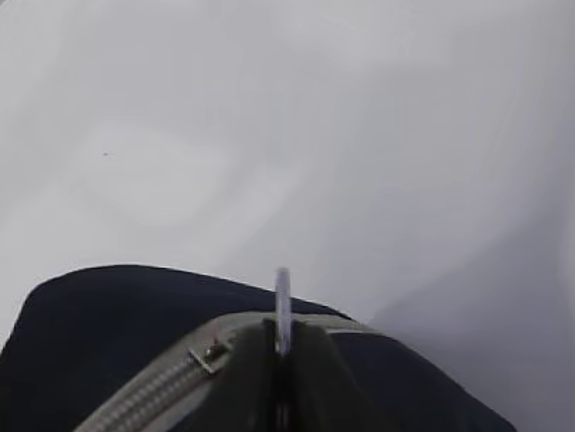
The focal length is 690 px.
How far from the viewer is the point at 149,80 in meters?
0.539

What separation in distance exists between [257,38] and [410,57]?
0.126 m

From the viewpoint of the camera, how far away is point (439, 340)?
33.7cm

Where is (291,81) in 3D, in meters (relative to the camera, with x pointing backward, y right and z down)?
(-0.460, 0.002, -0.089)

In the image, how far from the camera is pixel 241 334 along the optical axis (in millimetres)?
111

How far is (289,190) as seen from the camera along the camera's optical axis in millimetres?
424

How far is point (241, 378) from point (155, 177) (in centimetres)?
40.7

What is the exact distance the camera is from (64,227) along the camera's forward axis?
0.519 m

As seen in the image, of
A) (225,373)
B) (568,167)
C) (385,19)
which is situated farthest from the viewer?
(385,19)

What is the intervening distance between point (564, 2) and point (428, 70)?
0.256 ft

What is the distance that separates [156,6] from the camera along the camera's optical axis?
57.1 centimetres

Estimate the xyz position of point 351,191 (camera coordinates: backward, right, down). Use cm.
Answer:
(-39.9, 3.7, -1.4)

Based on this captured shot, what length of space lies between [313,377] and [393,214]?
289mm

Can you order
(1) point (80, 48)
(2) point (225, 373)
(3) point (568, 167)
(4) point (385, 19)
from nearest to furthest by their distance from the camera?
1. (2) point (225, 373)
2. (3) point (568, 167)
3. (4) point (385, 19)
4. (1) point (80, 48)

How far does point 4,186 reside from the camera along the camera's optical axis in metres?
0.580

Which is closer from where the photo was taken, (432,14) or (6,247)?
(432,14)

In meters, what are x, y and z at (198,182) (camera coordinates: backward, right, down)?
(-0.466, -0.059, -0.023)

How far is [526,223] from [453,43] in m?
0.123

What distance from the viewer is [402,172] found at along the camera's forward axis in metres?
0.386

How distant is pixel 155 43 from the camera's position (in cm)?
55.4

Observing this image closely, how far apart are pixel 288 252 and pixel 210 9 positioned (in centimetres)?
22.8

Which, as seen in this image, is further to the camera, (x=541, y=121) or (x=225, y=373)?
(x=541, y=121)
